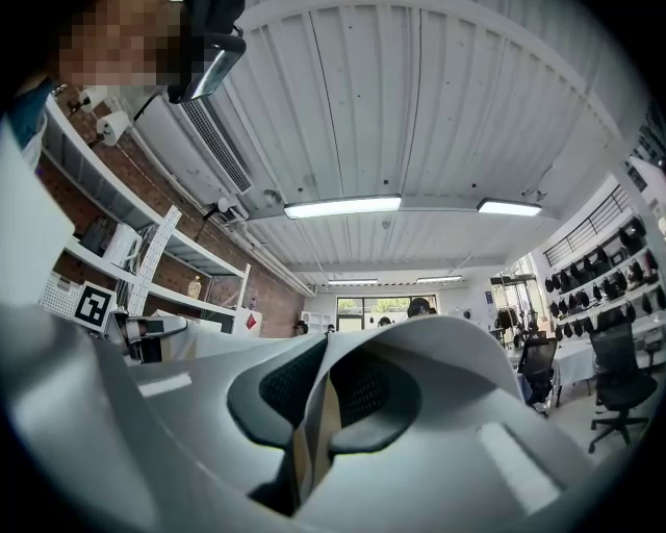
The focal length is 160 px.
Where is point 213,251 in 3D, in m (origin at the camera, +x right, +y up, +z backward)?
(-1.629, 0.138, -1.882)

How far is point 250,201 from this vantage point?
2.001 metres

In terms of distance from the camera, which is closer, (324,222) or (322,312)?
(324,222)

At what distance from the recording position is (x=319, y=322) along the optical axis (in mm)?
4474

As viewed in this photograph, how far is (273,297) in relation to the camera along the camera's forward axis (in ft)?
11.218

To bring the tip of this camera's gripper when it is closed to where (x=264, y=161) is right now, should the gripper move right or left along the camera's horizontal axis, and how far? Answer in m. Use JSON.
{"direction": "left", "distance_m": 0.619}

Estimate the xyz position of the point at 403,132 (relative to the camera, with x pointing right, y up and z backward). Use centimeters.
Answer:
(65.0, 116.9, -112.0)

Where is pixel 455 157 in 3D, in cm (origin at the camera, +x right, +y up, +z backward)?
(129.5, 108.7, -121.5)

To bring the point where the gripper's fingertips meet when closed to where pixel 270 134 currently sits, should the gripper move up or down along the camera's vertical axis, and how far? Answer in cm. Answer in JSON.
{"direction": "up", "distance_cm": 125.4}

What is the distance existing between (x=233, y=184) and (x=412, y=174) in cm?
191.6

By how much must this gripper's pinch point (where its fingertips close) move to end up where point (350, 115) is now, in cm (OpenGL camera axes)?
(16.4, 128.8, -93.2)

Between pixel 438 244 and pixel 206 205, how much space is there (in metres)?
3.773

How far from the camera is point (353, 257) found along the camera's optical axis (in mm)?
3382

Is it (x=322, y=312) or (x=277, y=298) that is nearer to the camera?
(x=277, y=298)

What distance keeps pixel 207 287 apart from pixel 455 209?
3276 millimetres

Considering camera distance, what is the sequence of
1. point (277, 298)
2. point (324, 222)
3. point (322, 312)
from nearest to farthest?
point (324, 222)
point (277, 298)
point (322, 312)

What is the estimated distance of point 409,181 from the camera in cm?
159.6

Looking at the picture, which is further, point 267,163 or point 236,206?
point 236,206

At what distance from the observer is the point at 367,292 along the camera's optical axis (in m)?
4.484

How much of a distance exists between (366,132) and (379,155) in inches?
10.77

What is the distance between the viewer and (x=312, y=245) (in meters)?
3.002

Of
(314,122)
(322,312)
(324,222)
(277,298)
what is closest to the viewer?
(314,122)

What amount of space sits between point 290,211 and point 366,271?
2.383 meters

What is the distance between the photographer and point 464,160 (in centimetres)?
121.4

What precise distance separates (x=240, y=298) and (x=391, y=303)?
3.858 meters

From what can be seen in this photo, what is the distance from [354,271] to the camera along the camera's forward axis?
11.676ft

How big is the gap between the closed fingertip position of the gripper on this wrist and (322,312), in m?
4.786
